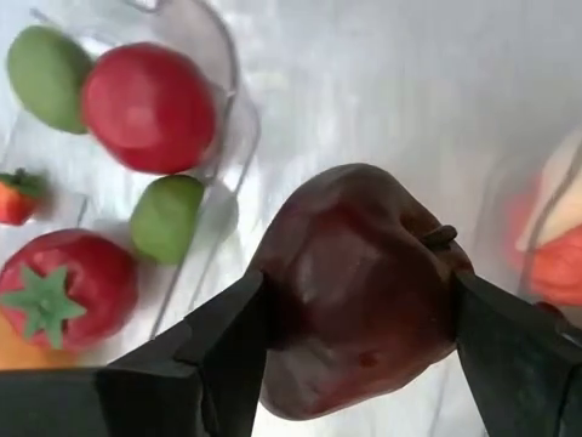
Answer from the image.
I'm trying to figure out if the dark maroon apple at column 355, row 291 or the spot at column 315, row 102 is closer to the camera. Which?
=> dark maroon apple at column 355, row 291
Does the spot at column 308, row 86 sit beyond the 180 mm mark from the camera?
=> Yes.
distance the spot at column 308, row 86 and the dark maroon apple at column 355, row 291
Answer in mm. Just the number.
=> 195
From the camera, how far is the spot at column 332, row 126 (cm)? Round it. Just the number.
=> 25
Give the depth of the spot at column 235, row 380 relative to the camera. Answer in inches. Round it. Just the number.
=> 3
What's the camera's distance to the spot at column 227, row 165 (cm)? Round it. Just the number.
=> 26
